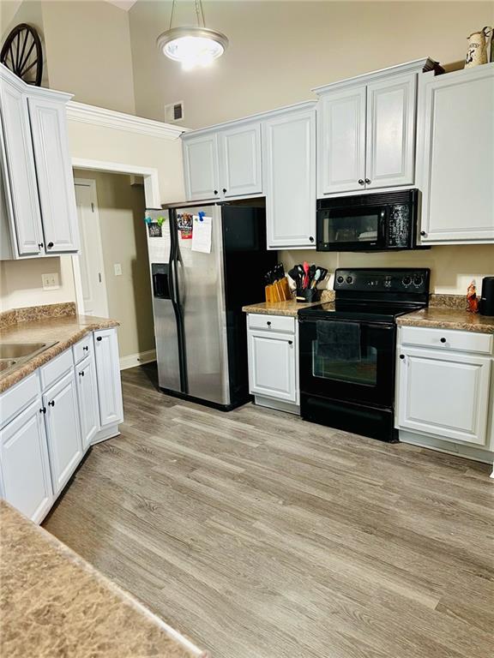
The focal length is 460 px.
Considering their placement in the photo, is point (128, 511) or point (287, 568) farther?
point (128, 511)

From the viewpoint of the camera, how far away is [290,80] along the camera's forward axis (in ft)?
12.9

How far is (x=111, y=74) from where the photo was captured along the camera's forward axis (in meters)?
4.86

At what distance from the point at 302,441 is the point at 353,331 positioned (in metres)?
0.84

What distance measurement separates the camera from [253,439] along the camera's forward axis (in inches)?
130

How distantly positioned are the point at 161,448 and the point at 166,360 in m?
1.18

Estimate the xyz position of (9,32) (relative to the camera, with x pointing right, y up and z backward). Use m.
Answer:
(-2.27, 2.84, -4.43)

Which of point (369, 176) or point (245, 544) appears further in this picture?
point (369, 176)

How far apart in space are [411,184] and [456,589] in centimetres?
232

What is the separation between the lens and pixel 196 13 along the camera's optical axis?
14.6 ft

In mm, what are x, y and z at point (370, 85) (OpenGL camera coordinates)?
(825, 1624, -3076)

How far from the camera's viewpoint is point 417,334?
2.90 m

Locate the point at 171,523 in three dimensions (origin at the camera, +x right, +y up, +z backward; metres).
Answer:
(-0.38, -0.98, -2.33)

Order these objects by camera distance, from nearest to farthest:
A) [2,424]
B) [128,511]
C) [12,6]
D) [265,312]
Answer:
[2,424] < [128,511] < [265,312] < [12,6]

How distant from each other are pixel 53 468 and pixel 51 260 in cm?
171

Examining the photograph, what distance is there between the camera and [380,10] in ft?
11.0

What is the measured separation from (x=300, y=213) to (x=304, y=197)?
0.41 ft

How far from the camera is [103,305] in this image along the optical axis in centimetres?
499

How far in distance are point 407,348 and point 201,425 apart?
1.64 m

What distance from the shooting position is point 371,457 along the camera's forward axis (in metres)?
2.96

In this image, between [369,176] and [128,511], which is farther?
[369,176]

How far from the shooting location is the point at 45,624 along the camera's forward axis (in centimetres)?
62

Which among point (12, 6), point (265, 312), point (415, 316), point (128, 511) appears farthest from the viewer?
point (12, 6)
